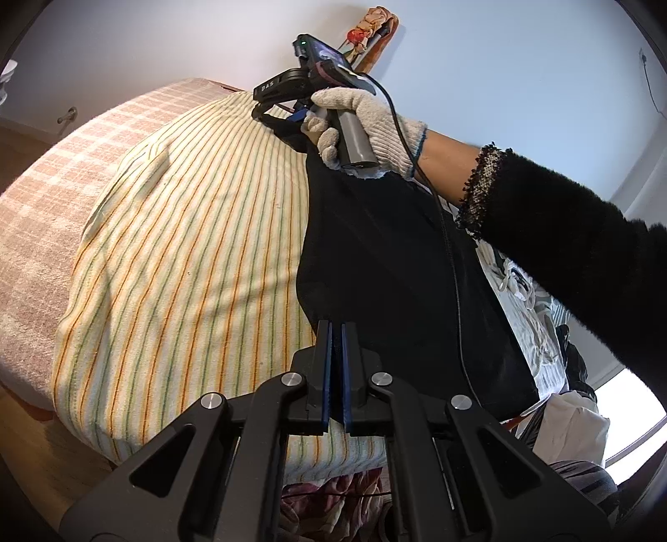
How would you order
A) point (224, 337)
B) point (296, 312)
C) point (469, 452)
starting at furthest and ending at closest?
1. point (296, 312)
2. point (224, 337)
3. point (469, 452)

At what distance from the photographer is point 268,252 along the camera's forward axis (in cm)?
18.2

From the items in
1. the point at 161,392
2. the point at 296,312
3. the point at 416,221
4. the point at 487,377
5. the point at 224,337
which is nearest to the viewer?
the point at 161,392

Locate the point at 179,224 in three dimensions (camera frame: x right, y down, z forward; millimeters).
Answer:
(-107, -28, 152)

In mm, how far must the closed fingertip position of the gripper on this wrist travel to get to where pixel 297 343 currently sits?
29

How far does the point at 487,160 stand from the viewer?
19.0cm

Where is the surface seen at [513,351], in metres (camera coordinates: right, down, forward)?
(0.279, 0.136, 0.314)

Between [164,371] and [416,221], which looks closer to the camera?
[164,371]

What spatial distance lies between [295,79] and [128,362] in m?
0.312

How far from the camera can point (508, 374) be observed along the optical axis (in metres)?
0.259

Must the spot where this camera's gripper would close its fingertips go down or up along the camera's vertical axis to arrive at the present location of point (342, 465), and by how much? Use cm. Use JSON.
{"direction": "down", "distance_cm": 7.8}

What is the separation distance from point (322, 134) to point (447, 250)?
26.7 centimetres

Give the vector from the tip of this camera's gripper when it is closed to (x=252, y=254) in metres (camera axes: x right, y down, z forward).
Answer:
(-0.057, -0.042, 0.042)

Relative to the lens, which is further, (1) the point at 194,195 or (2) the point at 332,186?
(2) the point at 332,186

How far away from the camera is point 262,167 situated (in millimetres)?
259

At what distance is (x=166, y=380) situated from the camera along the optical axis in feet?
0.296

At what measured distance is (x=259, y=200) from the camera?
0.218m

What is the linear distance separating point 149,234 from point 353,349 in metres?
0.140

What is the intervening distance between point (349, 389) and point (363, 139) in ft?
0.805

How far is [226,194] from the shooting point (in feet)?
0.652

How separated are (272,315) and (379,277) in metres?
0.117

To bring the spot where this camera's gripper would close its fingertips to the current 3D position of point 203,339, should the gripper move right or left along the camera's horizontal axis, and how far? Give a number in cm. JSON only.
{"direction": "left", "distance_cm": 6.7}

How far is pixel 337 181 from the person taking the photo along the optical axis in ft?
1.042

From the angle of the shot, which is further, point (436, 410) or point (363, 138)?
point (363, 138)

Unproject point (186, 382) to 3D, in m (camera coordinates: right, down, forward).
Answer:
(-0.069, 0.055, 0.096)

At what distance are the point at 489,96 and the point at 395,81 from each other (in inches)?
11.33

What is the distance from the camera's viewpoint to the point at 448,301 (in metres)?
0.284
